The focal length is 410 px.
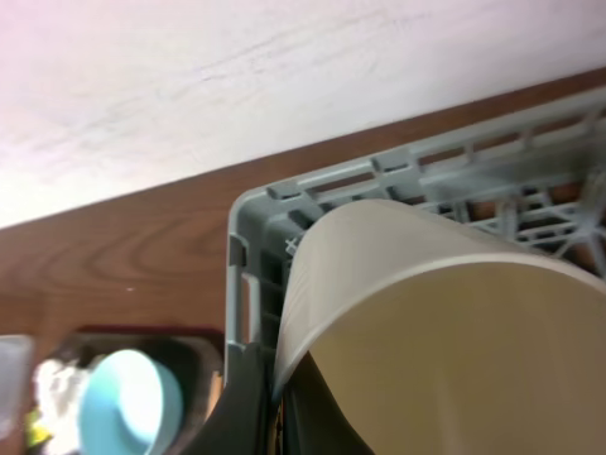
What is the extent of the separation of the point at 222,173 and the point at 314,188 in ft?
0.656

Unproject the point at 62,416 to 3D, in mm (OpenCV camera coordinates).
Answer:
(-273, 215, 441)

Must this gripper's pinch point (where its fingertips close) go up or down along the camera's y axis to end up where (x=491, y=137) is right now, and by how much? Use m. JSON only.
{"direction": "up", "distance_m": 0.099}

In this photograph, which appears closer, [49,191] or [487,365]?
[487,365]

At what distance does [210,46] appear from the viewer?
0.355 metres

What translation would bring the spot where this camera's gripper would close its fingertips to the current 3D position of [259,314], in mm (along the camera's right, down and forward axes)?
(-30, 42, 265)

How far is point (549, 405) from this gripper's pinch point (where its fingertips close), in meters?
0.072

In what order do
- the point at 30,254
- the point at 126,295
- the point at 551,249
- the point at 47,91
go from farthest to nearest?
the point at 30,254 → the point at 126,295 → the point at 47,91 → the point at 551,249

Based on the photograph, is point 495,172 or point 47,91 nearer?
point 495,172

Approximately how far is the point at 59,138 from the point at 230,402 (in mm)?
515

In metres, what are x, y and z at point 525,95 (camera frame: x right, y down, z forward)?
(0.208, -0.124, 0.401)

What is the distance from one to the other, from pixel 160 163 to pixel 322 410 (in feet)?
1.676

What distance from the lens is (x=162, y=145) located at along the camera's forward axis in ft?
1.602

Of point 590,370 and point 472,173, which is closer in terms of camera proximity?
point 590,370

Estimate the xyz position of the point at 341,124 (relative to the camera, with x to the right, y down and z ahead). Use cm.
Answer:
(4.1, -11.3, 45.6)

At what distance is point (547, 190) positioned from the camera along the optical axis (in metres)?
0.348

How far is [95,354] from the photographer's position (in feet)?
1.673

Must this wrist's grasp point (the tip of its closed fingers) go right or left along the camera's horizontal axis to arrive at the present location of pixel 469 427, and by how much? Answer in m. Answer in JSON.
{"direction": "right", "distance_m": 0.055}

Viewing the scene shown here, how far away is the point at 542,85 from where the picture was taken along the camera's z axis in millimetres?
398

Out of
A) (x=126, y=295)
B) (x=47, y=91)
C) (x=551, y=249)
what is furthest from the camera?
(x=126, y=295)

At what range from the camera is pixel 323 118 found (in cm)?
44.4

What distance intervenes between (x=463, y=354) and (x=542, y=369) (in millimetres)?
20

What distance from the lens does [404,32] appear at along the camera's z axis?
0.346 m

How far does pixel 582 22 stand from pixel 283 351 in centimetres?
38.8

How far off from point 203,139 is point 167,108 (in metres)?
0.064

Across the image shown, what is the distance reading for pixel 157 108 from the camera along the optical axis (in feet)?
1.397

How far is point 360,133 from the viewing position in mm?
463
